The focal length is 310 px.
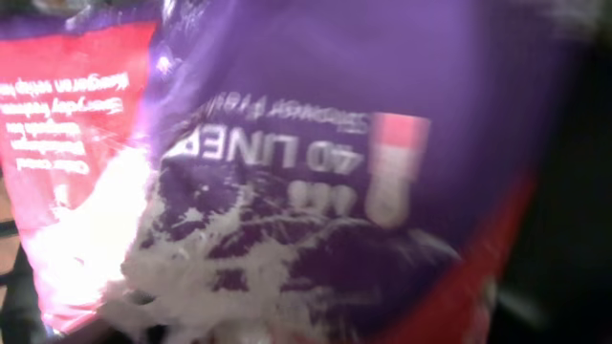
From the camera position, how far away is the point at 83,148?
6.5 cm

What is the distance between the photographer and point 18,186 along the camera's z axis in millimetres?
74

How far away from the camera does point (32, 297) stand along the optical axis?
161mm

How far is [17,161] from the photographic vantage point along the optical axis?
0.071 m

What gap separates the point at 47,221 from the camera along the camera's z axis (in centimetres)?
7.4

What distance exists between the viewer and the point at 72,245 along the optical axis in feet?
0.234

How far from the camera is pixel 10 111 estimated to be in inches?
2.66

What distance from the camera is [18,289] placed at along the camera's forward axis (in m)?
0.155

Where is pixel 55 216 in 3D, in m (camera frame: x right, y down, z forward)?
(-0.060, 0.010, 0.073)

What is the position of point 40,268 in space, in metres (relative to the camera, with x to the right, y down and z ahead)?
(-0.069, 0.025, 0.079)

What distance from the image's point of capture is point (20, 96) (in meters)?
0.066

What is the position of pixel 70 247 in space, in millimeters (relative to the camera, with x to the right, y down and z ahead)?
(-56, 17, 72)
